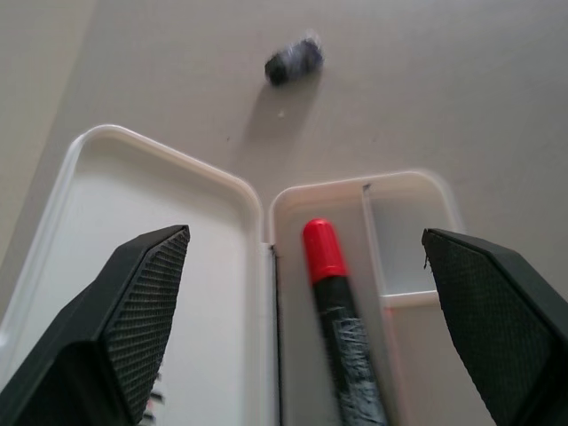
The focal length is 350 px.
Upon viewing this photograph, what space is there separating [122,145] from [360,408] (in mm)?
158

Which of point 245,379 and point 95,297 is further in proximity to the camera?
point 245,379

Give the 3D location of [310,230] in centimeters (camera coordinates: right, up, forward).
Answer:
(1.3, -0.8, 17.6)

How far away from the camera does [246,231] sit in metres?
0.197

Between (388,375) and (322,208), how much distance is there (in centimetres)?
8.9

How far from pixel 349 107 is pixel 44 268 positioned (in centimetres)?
19.2

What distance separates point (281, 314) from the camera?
16.8 centimetres

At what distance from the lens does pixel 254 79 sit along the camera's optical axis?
0.272 m

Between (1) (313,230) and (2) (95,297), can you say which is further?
(1) (313,230)

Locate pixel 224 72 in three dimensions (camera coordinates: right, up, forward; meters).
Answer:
(-0.048, 0.116, 0.285)

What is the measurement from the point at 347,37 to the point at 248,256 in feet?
0.630

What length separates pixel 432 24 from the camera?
0.254 meters

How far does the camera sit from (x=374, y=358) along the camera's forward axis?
146 millimetres

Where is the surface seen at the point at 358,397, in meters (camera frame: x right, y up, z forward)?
(0.029, -0.071, 0.135)

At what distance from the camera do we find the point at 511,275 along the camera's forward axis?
0.222ft

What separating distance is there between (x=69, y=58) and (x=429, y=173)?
14.81 inches

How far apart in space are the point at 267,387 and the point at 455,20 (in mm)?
272

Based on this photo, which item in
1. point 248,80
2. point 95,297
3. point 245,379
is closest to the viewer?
point 95,297

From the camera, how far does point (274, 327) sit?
165 millimetres

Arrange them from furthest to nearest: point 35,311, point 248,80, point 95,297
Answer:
point 248,80, point 35,311, point 95,297

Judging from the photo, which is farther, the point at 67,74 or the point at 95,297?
the point at 67,74

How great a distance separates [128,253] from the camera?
75 millimetres

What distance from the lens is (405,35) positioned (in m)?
0.254
